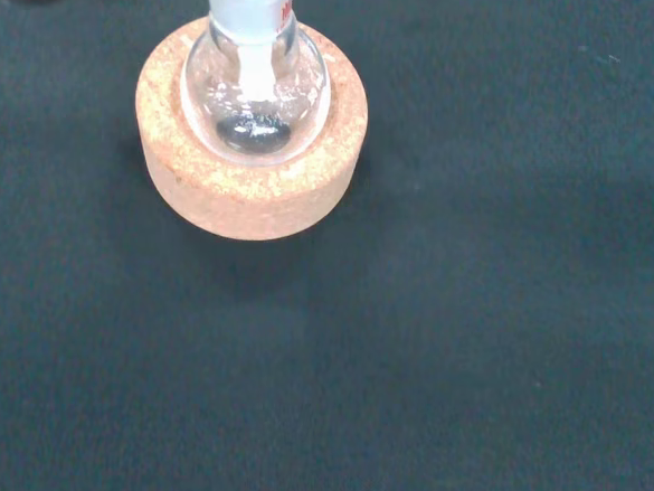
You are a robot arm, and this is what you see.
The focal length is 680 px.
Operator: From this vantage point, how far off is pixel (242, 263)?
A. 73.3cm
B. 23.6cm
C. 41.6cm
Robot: B
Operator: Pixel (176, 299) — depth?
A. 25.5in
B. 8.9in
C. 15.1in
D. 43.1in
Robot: B
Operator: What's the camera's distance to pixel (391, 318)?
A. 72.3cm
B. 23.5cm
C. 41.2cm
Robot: B
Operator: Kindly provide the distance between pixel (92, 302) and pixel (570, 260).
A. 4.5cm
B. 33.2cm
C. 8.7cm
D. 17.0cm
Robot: D
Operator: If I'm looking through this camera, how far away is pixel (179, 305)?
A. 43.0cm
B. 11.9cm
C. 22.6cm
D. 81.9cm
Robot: C
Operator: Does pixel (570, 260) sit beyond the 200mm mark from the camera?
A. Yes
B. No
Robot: A
